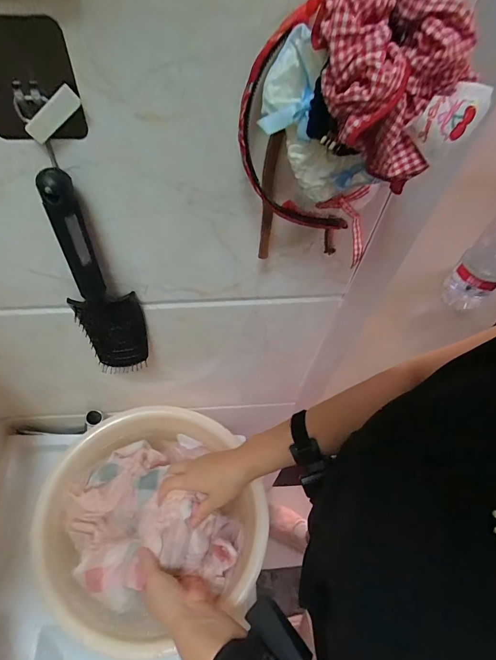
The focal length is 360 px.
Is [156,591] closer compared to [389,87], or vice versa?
[389,87]

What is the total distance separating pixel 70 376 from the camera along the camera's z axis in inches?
21.55

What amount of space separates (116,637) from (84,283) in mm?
467

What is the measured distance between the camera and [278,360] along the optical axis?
0.56 meters

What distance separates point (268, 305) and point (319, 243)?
3.97 inches

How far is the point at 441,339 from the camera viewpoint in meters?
2.09

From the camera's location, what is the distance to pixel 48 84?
9.76 inches

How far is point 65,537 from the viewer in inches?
20.12

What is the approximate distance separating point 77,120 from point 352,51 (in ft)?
0.61

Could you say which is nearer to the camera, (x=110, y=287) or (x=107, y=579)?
(x=110, y=287)

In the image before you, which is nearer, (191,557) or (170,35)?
(170,35)

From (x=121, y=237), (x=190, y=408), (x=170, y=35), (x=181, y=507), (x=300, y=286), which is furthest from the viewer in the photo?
(x=190, y=408)

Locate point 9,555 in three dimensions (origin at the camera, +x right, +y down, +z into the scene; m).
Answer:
(-0.430, 0.408, 0.567)

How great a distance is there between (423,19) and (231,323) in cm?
33.3

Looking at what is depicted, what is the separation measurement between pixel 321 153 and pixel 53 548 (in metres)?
0.62

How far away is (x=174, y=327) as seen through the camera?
47.1cm

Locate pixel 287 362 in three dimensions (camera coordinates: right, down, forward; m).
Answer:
(0.059, 0.056, 0.572)

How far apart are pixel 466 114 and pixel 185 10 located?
167 mm

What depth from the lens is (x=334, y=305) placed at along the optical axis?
18.54 inches

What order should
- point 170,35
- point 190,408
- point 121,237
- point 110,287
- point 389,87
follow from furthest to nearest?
point 190,408 → point 110,287 → point 121,237 → point 170,35 → point 389,87

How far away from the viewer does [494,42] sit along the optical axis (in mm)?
299

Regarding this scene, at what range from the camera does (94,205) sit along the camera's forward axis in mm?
321

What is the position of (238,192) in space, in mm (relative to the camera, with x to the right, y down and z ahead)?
(-11, -113, 327)
